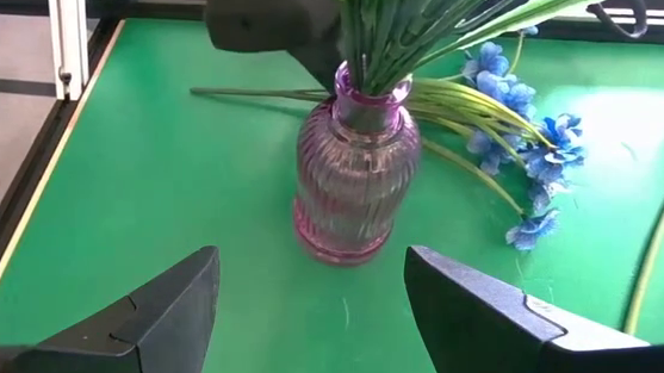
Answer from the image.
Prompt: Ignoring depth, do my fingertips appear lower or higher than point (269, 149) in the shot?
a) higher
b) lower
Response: b) lower

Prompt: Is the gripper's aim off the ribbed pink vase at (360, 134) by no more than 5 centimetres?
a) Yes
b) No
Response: a) Yes

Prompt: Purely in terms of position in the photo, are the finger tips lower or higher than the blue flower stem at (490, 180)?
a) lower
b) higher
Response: a) lower

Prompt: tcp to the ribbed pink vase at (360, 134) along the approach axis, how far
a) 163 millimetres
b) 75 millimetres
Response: b) 75 millimetres

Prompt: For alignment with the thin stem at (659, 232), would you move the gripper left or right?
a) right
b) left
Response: a) right

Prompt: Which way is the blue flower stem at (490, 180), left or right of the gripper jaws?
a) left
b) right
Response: b) right

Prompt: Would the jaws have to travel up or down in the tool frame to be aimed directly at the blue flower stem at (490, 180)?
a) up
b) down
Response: b) down

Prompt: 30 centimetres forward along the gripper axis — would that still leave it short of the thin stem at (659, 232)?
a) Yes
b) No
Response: b) No

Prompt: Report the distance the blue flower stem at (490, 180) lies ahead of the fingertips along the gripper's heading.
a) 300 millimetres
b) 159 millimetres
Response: b) 159 millimetres

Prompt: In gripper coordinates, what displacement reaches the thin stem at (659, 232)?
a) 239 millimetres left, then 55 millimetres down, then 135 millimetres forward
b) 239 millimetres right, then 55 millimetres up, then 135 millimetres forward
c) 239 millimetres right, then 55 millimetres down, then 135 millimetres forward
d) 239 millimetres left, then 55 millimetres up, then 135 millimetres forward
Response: c) 239 millimetres right, then 55 millimetres down, then 135 millimetres forward

